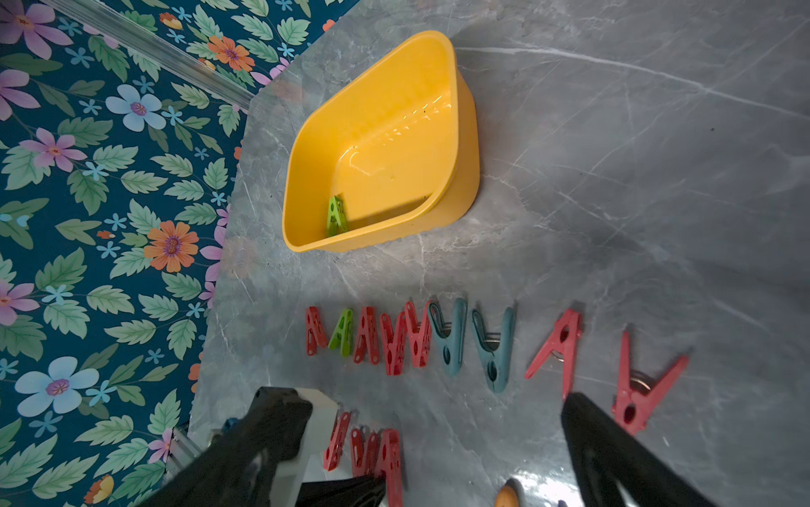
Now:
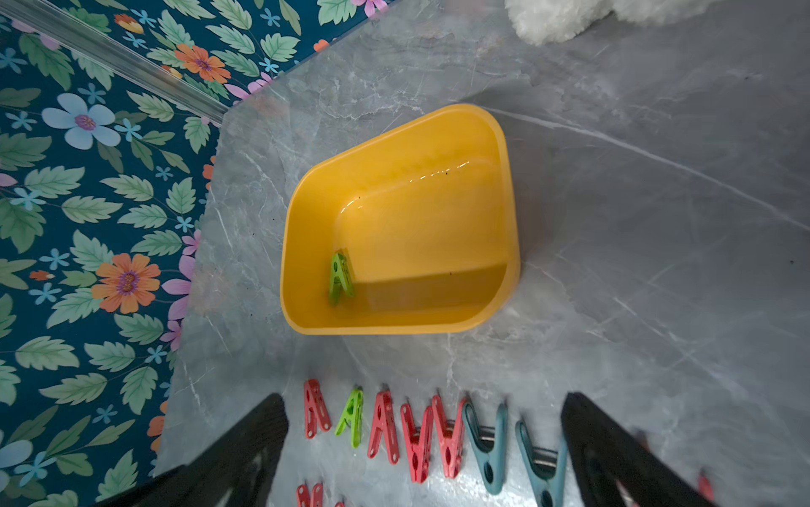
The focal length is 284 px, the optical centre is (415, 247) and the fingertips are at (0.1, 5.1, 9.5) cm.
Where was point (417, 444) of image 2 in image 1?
[391, 342]
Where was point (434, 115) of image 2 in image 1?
[401, 46]
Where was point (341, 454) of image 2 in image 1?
[334, 367]
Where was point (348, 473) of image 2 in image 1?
[340, 382]
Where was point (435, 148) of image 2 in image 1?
[409, 84]
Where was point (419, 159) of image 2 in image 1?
[398, 98]
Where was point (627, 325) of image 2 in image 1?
[569, 214]
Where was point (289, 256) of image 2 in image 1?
[290, 194]
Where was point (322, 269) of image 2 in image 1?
[320, 209]
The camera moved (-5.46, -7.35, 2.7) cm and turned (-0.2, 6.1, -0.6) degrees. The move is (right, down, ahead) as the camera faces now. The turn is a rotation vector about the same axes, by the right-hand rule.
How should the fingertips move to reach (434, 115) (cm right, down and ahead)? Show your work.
Same point in image 1: (401, 46)
Lens distortion: small, but non-square pixels can throw off triangulation
Estimated depth ≈ 23.6 cm
Right of the camera ≈ 1.5 cm
Down from the camera ≈ -10.2 cm
From the fingertips = (right, down, depth) - fingertips = (1.5, -10.2, 23.6) - (0.1, 5.1, 9.5) = (1.4, -15.3, 14.1) cm
Between the fingers? no
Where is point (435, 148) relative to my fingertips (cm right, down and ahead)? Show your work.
Same point in image 1: (409, 84)
Lens distortion: small, but non-square pixels can throw off triangulation
Estimated depth ≈ 27.0 cm
Right of the camera ≈ 1.8 cm
Down from the camera ≈ -8.8 cm
From the fingertips = (right, down, depth) - fingertips = (1.8, -8.8, 27.0) - (0.1, 5.1, 9.5) = (1.7, -13.9, 17.5) cm
Between the fingers? no
